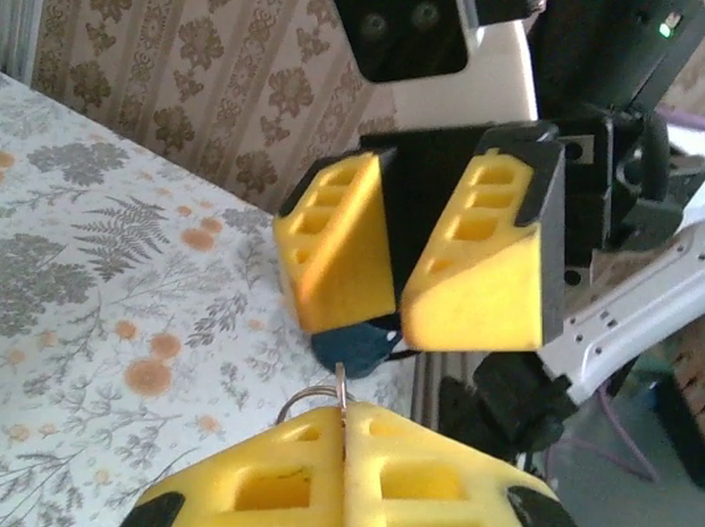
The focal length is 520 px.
In this image, which is closer: pixel (x=135, y=31) or pixel (x=470, y=491)?
(A) pixel (x=135, y=31) (B) pixel (x=470, y=491)
(B) pixel (x=470, y=491)
Pick the nearer of pixel (x=482, y=205) and pixel (x=228, y=29).
(A) pixel (x=228, y=29) (B) pixel (x=482, y=205)
(B) pixel (x=482, y=205)
Of pixel (x=328, y=94) and pixel (x=7, y=328), which has the smaller depth?
(A) pixel (x=328, y=94) (B) pixel (x=7, y=328)
(B) pixel (x=7, y=328)
depth from camera for pixel (x=585, y=311)
(A) 46.9 cm (B) 33.1 cm
(A) 46.9 cm
